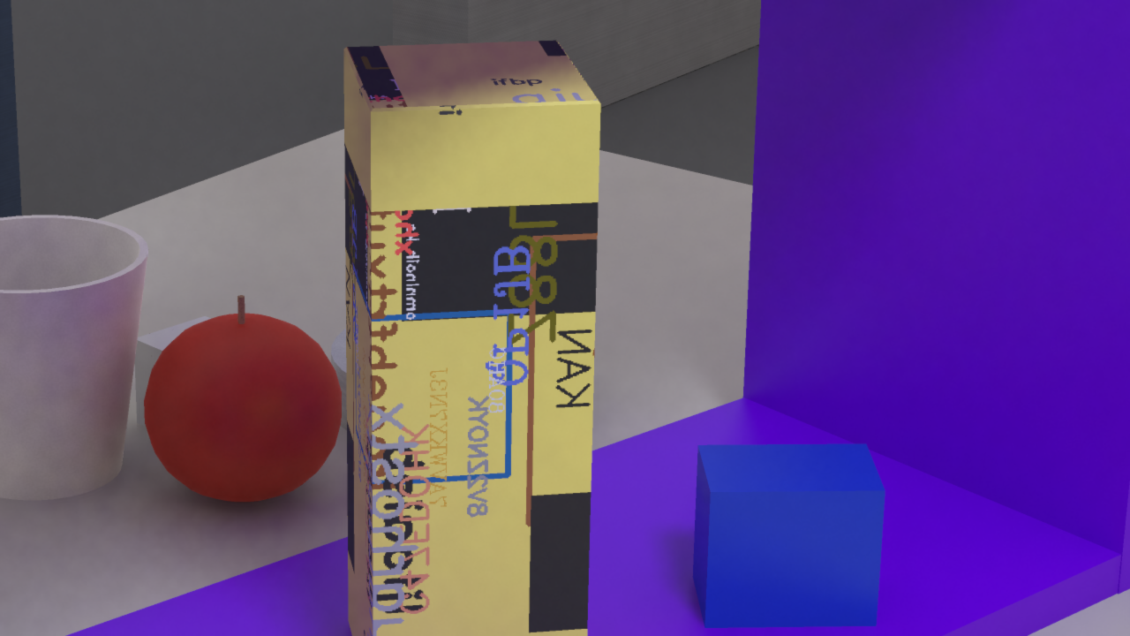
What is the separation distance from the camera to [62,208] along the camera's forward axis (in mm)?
3532

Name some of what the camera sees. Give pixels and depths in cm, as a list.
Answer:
- block [787, 535]: 91.1 cm

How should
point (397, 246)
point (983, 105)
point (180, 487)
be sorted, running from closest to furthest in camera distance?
point (397, 246)
point (983, 105)
point (180, 487)

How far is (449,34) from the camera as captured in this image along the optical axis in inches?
145.09

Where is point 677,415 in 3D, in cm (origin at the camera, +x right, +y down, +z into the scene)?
(4.4, 3.8, 112.3)

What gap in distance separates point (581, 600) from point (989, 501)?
21.6cm

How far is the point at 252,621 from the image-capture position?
3.016 feet

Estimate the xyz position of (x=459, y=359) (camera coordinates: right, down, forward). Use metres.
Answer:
(-0.030, 0.012, 0.823)

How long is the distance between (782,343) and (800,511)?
179 mm

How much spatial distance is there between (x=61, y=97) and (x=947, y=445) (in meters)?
3.082

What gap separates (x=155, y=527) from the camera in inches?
40.07

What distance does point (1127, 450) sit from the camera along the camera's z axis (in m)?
0.966

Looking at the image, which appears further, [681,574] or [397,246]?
[681,574]

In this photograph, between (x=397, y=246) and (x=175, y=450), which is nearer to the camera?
(x=397, y=246)

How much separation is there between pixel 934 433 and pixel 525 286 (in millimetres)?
262

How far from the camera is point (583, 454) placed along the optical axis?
2.761 ft

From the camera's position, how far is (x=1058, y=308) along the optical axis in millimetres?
974

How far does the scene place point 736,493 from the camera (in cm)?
90.5
